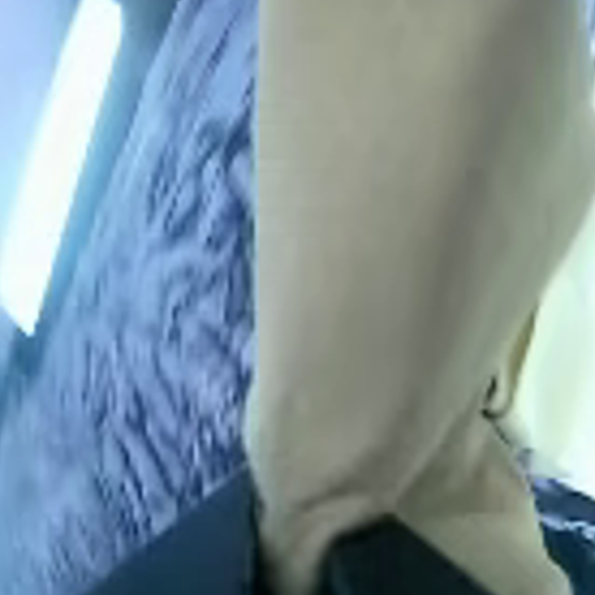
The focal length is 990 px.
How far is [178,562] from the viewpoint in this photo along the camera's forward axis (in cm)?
12.2

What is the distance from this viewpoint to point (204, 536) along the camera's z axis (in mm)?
132

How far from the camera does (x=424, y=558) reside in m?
0.128

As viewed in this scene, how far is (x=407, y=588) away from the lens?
0.116 m

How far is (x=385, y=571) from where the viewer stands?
0.122 meters

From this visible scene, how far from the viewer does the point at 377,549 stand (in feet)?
0.426
